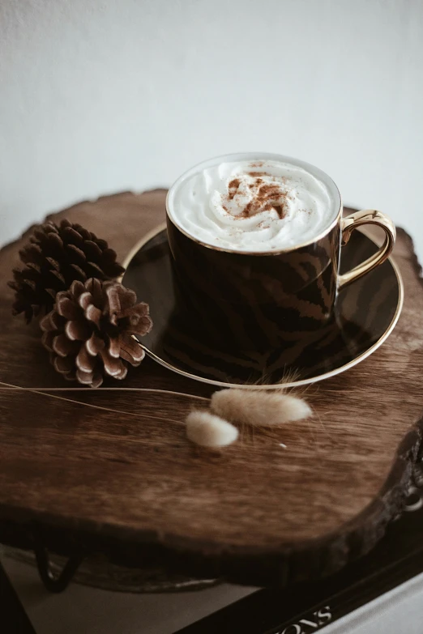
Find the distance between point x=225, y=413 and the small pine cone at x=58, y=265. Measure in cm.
12.3 centimeters
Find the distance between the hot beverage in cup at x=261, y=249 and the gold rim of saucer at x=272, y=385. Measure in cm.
6.6 centimeters
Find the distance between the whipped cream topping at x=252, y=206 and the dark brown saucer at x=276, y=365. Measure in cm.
8.1 centimeters
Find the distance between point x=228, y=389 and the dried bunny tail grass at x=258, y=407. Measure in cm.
2.0 centimeters
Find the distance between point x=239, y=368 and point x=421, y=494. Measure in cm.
20.7 centimeters
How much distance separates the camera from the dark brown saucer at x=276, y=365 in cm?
Its depth is about 44.9 centimeters.
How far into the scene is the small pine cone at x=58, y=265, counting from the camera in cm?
It's 47.9 centimeters away.
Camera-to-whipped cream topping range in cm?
Looks like 45.3 centimeters.
